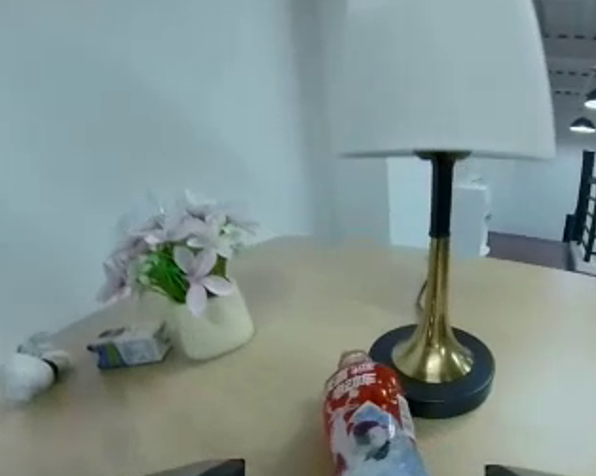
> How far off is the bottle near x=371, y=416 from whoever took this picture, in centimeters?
14.3
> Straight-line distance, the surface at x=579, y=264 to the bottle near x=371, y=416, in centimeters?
324.7
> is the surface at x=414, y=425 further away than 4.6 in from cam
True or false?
true
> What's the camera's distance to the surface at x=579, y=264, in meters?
2.002
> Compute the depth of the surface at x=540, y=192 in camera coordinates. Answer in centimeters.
409.5
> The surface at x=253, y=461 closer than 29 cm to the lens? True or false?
true
